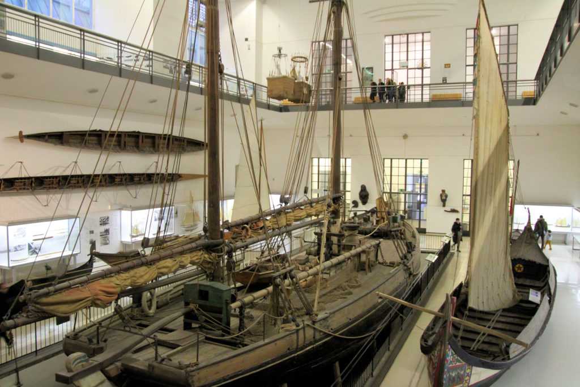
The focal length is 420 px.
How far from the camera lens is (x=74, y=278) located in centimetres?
506

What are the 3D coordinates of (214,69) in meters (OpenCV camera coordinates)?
(-1.07, -1.75, 5.93)

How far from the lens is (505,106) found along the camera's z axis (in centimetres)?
602

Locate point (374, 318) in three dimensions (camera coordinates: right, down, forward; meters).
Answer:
(1.40, 2.07, 6.90)

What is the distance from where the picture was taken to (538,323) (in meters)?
6.50

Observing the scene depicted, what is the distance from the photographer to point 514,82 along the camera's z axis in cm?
1623

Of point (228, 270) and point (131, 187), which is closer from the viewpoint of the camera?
point (228, 270)

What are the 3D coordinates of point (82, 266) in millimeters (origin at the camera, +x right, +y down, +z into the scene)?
(-3758, 1316, 7586)

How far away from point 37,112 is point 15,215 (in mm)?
2269

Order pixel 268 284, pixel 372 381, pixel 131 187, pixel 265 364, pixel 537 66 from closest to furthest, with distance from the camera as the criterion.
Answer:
1. pixel 265 364
2. pixel 372 381
3. pixel 268 284
4. pixel 131 187
5. pixel 537 66

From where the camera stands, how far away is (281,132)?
19844mm

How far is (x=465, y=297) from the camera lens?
23.0ft

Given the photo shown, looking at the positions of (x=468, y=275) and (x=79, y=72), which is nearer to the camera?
(x=468, y=275)

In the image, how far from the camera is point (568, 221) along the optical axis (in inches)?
596

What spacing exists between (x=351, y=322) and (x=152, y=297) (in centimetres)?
296

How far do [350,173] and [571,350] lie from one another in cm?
1291

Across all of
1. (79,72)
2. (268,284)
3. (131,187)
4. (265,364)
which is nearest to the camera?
(265,364)

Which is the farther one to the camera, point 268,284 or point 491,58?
point 268,284

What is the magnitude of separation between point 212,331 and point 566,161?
15976mm

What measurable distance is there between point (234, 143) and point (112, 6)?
6.48 meters

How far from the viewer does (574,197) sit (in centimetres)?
1595

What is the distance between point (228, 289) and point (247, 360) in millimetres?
906

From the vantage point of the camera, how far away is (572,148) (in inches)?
625
